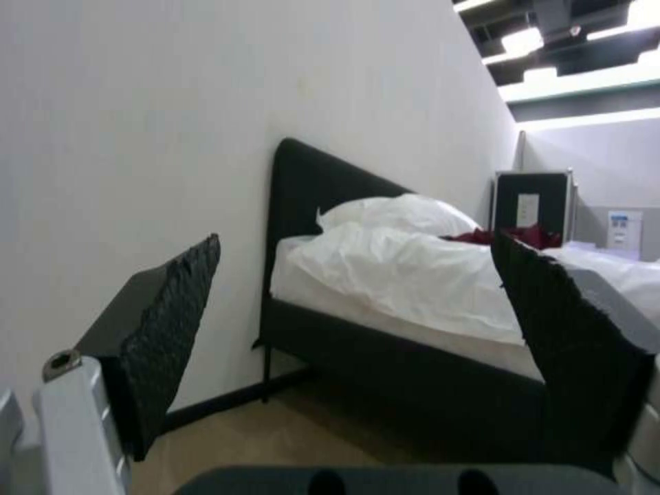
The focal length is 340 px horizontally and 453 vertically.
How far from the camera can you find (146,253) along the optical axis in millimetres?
1072

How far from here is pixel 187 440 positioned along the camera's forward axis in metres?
1.131

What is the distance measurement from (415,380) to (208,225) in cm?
82.0

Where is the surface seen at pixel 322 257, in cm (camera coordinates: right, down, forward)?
(-2.9, 2.8, 122.9)

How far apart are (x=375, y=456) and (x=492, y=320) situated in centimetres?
55.9

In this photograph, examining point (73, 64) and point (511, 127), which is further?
point (511, 127)

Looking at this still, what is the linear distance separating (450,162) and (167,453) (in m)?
2.848

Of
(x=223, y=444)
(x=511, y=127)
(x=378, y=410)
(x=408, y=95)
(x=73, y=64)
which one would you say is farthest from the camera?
(x=511, y=127)

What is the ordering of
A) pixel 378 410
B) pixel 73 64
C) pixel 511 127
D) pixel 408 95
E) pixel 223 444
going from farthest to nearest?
pixel 511 127, pixel 408 95, pixel 378 410, pixel 223 444, pixel 73 64

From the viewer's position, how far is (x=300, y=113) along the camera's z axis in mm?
1557

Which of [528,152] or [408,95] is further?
[528,152]

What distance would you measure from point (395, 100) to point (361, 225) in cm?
114.8

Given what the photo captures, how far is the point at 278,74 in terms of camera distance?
4.713 ft

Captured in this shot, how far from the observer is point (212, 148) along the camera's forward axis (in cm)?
122.2

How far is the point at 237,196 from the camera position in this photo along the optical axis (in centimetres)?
132.4

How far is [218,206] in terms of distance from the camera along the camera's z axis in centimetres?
126.3

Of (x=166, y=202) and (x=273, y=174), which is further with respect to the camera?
(x=273, y=174)

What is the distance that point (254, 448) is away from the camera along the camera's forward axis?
113.8cm

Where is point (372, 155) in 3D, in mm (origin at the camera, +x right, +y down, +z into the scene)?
(260, -427, 2067)

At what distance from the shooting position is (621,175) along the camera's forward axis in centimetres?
454.4

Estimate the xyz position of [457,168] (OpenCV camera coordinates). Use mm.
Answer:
(1243, -583, 3278)

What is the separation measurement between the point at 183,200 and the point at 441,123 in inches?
92.99

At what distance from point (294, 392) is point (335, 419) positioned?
0.264 m
